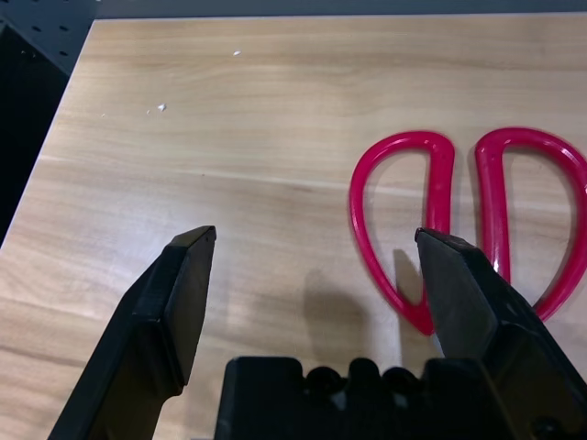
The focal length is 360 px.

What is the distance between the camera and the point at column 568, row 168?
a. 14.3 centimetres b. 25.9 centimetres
a
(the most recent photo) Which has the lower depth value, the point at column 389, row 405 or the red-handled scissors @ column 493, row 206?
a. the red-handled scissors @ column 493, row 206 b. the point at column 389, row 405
b
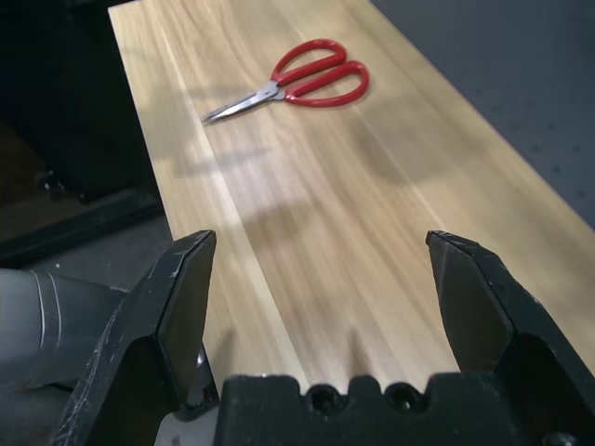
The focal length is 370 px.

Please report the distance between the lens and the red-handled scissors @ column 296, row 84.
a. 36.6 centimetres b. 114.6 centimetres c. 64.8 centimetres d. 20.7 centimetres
a
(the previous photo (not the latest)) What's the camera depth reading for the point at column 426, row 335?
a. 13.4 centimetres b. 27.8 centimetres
a
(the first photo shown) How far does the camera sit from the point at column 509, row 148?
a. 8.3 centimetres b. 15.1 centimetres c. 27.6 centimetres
b
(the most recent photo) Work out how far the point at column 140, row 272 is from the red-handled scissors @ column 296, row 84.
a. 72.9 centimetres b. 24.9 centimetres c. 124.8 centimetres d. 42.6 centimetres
a
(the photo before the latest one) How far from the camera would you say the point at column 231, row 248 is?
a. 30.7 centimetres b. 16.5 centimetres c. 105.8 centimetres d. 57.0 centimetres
b
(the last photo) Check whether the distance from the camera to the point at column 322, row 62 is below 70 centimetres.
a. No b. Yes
b
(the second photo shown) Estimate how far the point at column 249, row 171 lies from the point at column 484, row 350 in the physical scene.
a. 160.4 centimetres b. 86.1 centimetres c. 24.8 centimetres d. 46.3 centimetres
c
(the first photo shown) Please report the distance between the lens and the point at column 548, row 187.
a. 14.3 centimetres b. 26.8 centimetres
a
